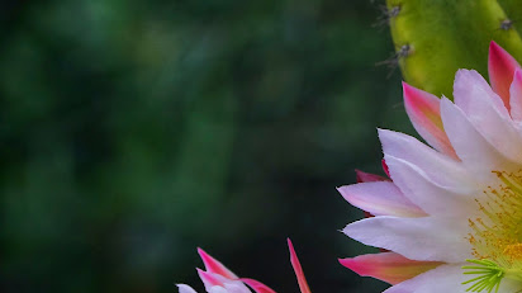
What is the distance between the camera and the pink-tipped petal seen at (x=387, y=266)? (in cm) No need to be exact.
About 53 centimetres.

